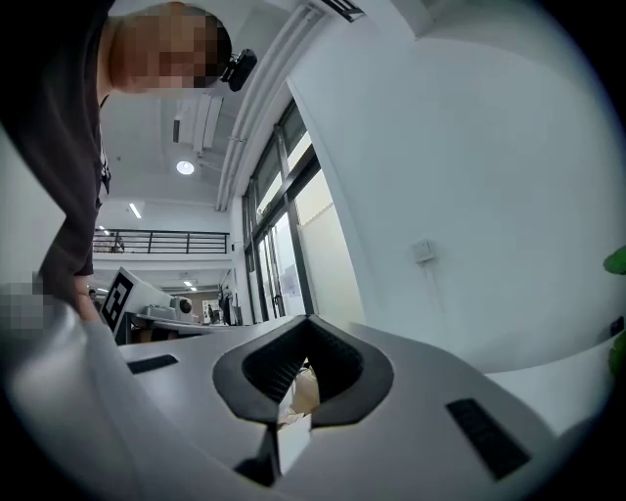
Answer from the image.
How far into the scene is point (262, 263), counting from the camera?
about 3.09 m
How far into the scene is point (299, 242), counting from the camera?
about 1.92 m
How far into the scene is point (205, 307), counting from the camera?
about 4.23 m
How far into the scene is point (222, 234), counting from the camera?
about 5.02 m
